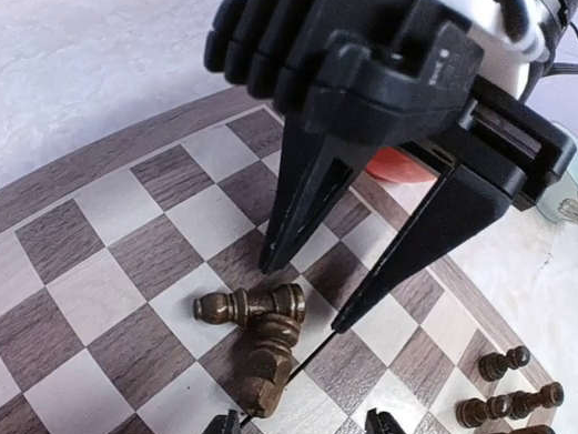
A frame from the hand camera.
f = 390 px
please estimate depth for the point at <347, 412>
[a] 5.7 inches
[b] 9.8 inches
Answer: a
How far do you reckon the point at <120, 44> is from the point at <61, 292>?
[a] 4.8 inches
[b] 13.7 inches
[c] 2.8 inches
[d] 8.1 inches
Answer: d
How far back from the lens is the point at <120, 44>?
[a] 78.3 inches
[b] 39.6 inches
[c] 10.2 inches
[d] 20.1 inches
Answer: c
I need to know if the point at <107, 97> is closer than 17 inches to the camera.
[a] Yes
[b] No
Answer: a
